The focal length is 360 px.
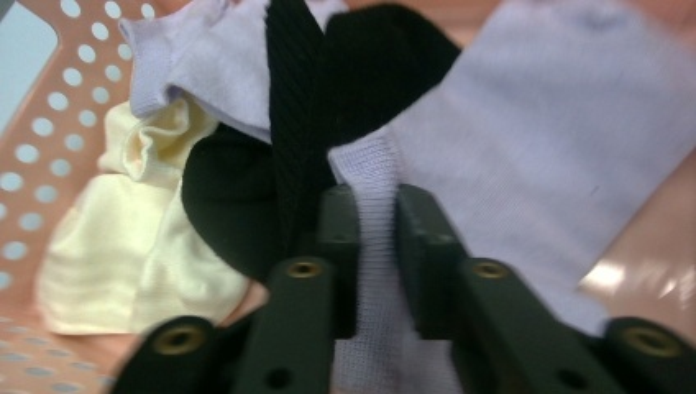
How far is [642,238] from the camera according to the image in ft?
0.361

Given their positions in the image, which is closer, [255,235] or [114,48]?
[255,235]

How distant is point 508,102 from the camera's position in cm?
12.2

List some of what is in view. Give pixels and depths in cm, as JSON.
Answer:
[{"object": "black sock", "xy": [247, 204], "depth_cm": 13.9}, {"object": "pale yellow cloth", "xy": [123, 253], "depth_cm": 16.6}, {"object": "lilac sock", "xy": [526, 155], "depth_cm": 11.3}]

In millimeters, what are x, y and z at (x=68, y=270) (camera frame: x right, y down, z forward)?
(-127, 34, 161)

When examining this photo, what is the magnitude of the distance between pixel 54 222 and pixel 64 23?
10.0 cm

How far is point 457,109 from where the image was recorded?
0.128 m

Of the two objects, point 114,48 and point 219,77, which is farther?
point 114,48

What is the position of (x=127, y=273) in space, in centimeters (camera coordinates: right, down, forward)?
(-10.2, 3.6, 16.4)

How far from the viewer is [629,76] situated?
0.124 m

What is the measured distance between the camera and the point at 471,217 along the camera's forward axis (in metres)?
0.111

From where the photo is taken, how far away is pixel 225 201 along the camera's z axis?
14.2cm

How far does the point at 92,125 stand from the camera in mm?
192

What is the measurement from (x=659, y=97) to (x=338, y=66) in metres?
0.108

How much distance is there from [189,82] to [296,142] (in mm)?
64

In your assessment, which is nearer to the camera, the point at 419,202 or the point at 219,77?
the point at 419,202

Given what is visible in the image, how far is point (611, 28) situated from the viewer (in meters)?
0.129

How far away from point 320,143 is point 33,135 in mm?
154
